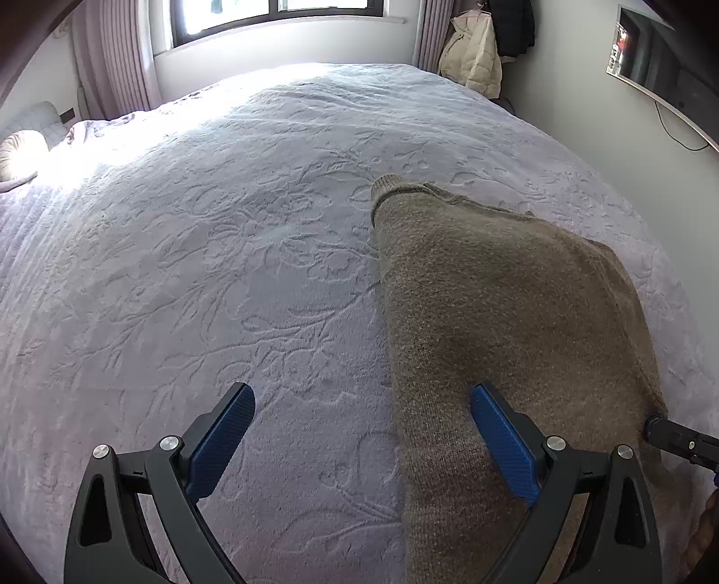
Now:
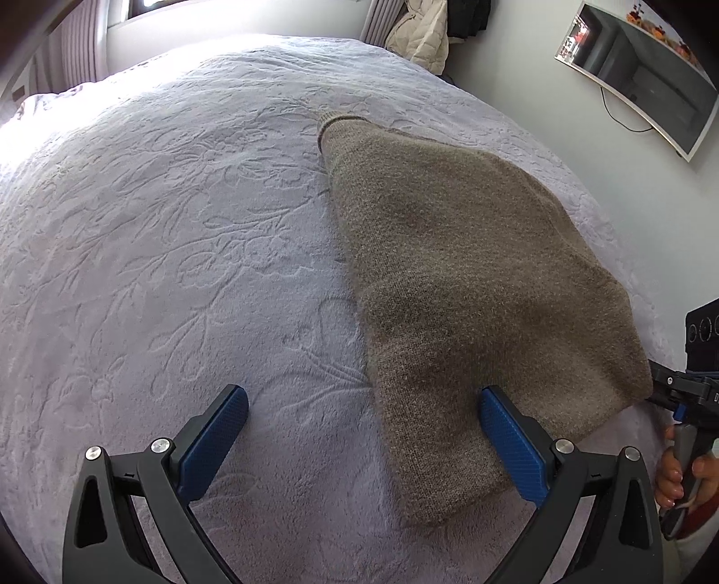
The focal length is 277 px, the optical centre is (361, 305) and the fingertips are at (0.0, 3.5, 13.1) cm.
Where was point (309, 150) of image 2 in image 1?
[360, 223]
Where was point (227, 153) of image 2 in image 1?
[268, 227]
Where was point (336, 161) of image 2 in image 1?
[391, 262]
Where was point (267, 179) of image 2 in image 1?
[311, 266]
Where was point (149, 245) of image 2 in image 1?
[188, 341]
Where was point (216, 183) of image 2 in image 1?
[256, 270]
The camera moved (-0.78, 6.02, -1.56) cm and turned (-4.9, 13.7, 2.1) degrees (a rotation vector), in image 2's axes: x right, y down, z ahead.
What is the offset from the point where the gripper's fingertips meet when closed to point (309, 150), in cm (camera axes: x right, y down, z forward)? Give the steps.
In image 1: (360, 223)
Lens distortion: too large to triangulate
Depth by eye ≈ 22.6 cm
Right of the camera ≈ -4.8 cm
Down from the camera ≈ -14.5 cm
From the fingertips = (right, down, depth) - fingertips = (-4.8, -14.5, 22.6) - (0.0, 3.5, 13.1) = (-4.8, -18.0, 9.5) cm
Between the fingers? no
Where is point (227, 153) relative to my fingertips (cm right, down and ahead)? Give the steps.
In image 1: (268, 227)
Lens distortion: too large to triangulate
Depth by eye ≈ 20.7 cm
Right of the camera ≈ -12.5 cm
Down from the camera ≈ -14.2 cm
From the fingertips = (right, down, depth) - fingertips = (-12.5, -14.2, 20.7) - (0.0, 3.5, 13.1) = (-12.5, -17.7, 7.6) cm
Between the fingers? no
